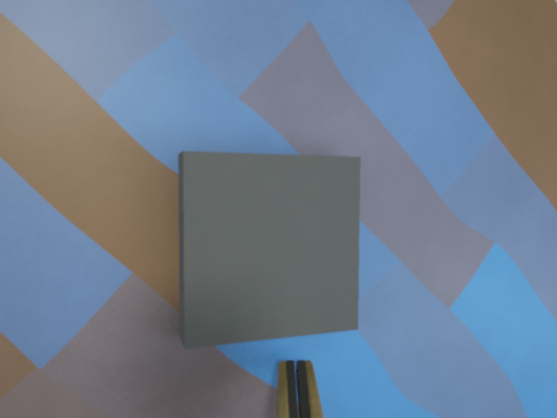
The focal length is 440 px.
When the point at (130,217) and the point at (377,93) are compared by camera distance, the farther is the point at (377,93).
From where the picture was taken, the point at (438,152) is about six inches away.
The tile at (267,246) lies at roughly five inches from the camera.
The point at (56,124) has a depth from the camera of four inches.
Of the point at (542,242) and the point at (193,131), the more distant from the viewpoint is the point at (542,242).
